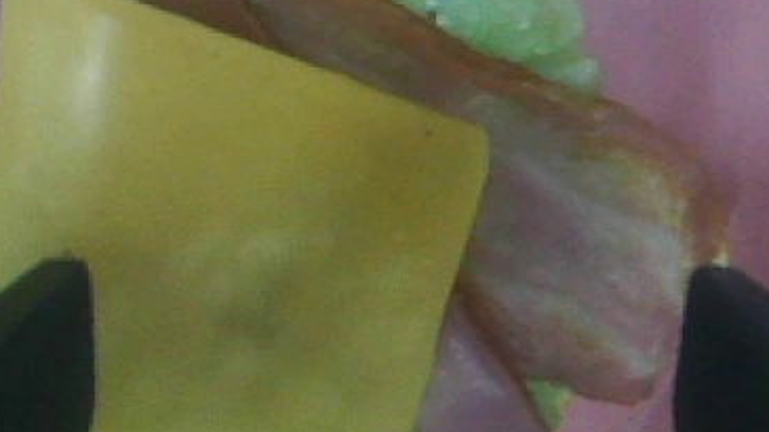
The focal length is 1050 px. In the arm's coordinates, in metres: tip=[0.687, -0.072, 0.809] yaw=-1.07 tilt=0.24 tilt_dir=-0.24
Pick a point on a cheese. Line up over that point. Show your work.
Cheese: pixel (268, 211)
Going straight down, the gripper lands at: (374, 294)
Gap right in the image ≈ -0.013 m
Gap up in the image ≈ 0.012 m
Image right, in the arm's axes = (cos(yaw), sin(yaw)) = (cos(-1.07), sin(-1.07)) = (0.480, -0.877)
Image up, in the arm's axes = (-sin(yaw), cos(yaw)) = (0.877, 0.480)
Move = gap right × image right + gap up × image up = -0.013 × (0.480, -0.877) + 0.012 × (0.877, 0.480) = (0.004, 0.017) m
Target = tip + move = (0.687, -0.072) + (0.004, 0.017) = (0.691, -0.055) m
Distance to move = √(0.004² + 0.017²) = 0.017 m
Already lined up (within 0.02 m)? 0.017 < 0.02, so yes
